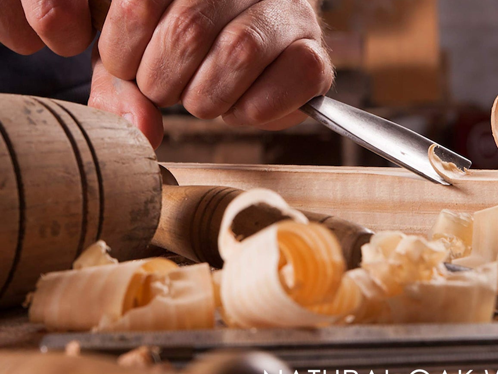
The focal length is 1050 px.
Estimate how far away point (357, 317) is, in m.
0.345
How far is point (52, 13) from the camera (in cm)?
46.6
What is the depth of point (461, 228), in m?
0.429
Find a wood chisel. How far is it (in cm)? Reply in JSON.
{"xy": [317, 108], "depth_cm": 48.4}
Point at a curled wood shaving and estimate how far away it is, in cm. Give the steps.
Location: (126, 297)
Edges: (31, 301), (213, 295)
Size in pixels = √((213 − 31)² + (301 − 295)²) = 182 px
Real size ≈ 6.0 cm
Depth = focal length × real size ÷ size in pixels = 1050 × 6.0 ÷ 182 = 34.6 cm
